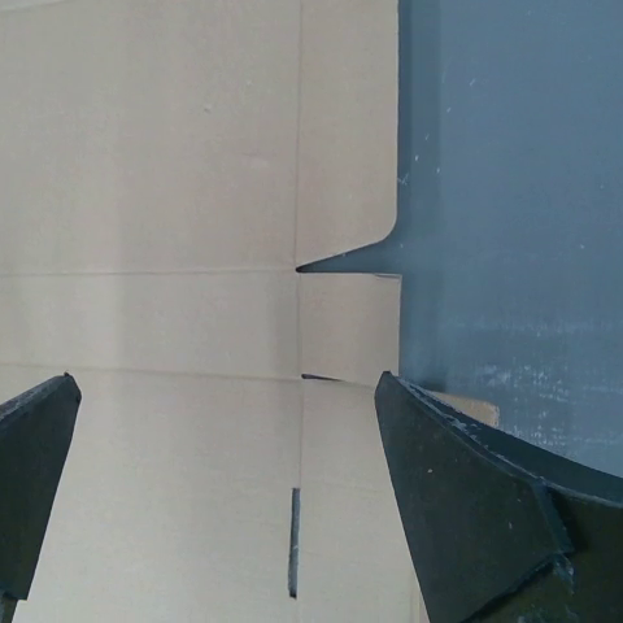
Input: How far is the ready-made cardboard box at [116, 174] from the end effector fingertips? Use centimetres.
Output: 22.3
